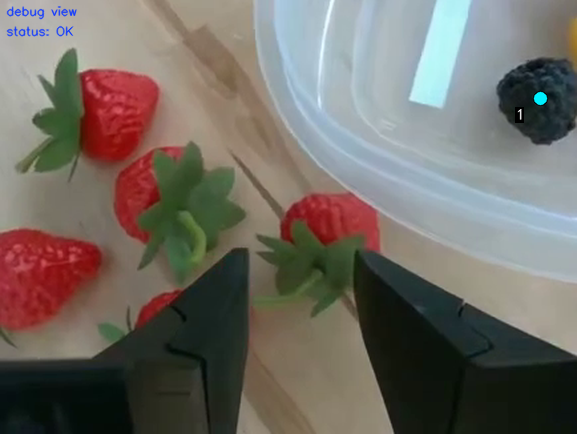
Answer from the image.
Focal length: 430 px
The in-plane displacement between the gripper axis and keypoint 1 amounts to seven centimetres to the right and four centimetres up.
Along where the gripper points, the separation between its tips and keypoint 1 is four centimetres.
